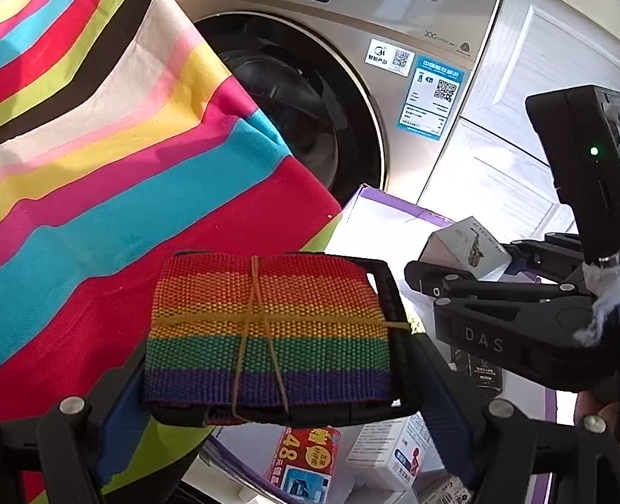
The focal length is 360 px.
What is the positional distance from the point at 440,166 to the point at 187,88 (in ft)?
1.34

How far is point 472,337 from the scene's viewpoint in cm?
14.2

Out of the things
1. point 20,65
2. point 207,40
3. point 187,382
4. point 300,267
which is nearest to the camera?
point 187,382

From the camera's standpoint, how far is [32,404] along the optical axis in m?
0.12

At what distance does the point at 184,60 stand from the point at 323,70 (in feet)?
0.69

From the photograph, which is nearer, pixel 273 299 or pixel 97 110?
pixel 273 299

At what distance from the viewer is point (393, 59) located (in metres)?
0.41

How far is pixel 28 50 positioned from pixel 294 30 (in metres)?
0.36

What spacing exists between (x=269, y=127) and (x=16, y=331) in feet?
0.86

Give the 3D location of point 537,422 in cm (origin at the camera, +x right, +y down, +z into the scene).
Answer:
(5.8, 4.3, 7.0)

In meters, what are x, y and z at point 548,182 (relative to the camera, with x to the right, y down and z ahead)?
(0.389, -0.108, 0.481)

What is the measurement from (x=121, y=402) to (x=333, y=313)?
0.07 meters

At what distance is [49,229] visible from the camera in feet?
0.61

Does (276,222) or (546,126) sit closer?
(546,126)

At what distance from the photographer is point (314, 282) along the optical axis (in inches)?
4.42

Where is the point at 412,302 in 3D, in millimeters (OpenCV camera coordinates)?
(64, 32, 217)

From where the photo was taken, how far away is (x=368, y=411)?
0.09 metres

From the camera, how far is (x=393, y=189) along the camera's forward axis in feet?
1.71

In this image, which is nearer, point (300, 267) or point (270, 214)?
point (300, 267)

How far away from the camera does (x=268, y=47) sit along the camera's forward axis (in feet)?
1.45

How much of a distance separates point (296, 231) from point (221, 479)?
194mm

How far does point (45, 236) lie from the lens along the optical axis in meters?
0.18

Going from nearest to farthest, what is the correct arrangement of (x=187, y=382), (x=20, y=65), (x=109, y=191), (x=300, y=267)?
1. (x=187, y=382)
2. (x=300, y=267)
3. (x=109, y=191)
4. (x=20, y=65)
